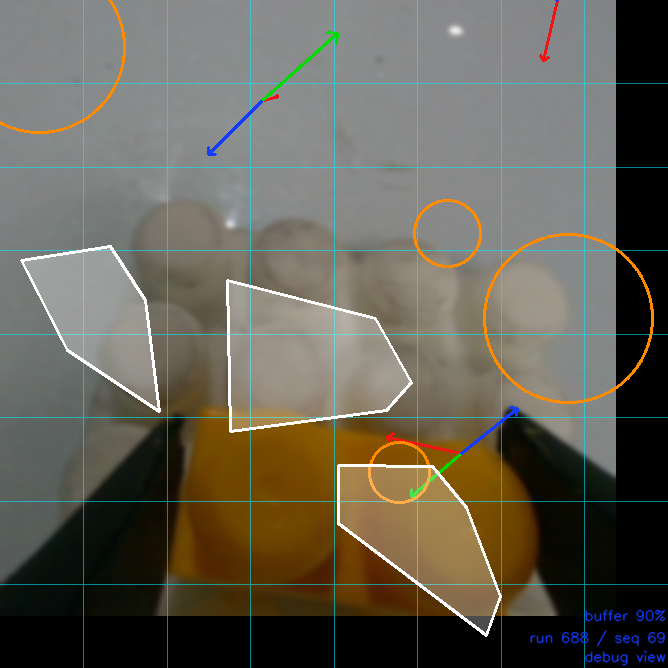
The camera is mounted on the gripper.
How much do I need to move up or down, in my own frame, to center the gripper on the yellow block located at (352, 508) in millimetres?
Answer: down by 4 mm
